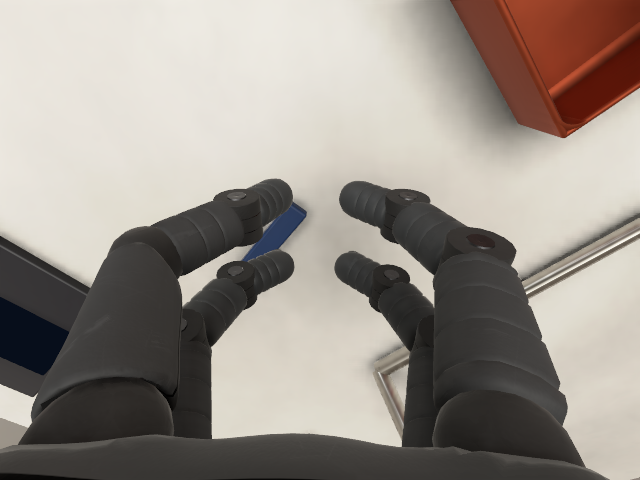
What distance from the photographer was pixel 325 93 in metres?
0.17

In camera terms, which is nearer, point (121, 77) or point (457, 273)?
point (457, 273)

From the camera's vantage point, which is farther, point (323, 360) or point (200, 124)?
point (323, 360)

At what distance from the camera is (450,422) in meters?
0.04

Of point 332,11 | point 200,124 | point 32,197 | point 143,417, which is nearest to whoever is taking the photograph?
point 143,417

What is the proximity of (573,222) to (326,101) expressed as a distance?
194 mm

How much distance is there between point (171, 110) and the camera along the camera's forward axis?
0.570 feet

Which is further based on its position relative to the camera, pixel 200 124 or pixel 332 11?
pixel 200 124

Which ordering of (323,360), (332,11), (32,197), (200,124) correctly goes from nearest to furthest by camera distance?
(332,11) → (200,124) → (32,197) → (323,360)

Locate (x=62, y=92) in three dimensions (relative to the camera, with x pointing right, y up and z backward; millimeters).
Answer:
(-151, 86, -170)

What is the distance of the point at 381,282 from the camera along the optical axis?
0.12m

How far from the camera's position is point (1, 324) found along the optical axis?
0.26 metres

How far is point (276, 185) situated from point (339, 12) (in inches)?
4.06

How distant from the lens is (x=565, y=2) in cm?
14.2

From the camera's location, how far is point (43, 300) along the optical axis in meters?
0.25

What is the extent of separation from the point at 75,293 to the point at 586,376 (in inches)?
19.40

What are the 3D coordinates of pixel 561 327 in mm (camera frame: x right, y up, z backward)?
(219, -80, -264)

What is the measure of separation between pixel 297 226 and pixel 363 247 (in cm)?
5.4

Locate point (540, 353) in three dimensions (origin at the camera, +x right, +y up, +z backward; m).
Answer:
(0.038, -0.020, -0.050)

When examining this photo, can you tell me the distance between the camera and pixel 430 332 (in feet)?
0.33

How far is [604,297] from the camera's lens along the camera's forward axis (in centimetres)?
24.4

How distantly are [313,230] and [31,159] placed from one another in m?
0.19

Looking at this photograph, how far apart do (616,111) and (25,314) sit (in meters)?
0.46
